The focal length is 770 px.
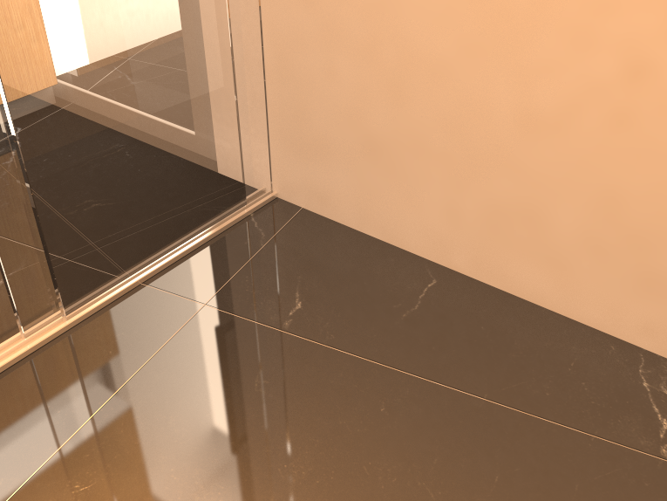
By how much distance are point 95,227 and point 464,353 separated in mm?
1060

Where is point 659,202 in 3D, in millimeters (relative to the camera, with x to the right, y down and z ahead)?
(786, -115, 1851)

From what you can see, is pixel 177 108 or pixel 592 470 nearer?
pixel 592 470

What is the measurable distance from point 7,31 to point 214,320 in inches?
35.9

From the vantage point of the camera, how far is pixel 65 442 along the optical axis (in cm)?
184

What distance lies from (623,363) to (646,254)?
11.9 inches

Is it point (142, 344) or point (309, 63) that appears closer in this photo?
point (142, 344)

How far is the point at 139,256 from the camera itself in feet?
7.57

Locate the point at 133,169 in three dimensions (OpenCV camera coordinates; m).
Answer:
(-0.56, -0.23, 2.17)

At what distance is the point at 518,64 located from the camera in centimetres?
191

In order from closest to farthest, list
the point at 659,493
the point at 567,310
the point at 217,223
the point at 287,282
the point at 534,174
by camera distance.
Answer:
the point at 659,493 < the point at 534,174 < the point at 567,310 < the point at 287,282 < the point at 217,223

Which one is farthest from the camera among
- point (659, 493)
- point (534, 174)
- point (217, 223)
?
point (217, 223)

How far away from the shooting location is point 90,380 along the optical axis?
78.8 inches

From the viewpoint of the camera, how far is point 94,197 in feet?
6.86

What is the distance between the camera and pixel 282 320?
2187 mm

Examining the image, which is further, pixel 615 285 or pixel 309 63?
pixel 309 63

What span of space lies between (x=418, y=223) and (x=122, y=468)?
1117 millimetres

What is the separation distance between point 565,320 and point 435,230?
46 centimetres

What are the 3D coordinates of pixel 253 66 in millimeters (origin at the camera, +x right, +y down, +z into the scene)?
(-250, -572, 2413)

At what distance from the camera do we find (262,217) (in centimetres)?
263

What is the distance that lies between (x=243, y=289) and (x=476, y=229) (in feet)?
2.32

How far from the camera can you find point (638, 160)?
6.01 ft

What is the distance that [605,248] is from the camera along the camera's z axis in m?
2.00
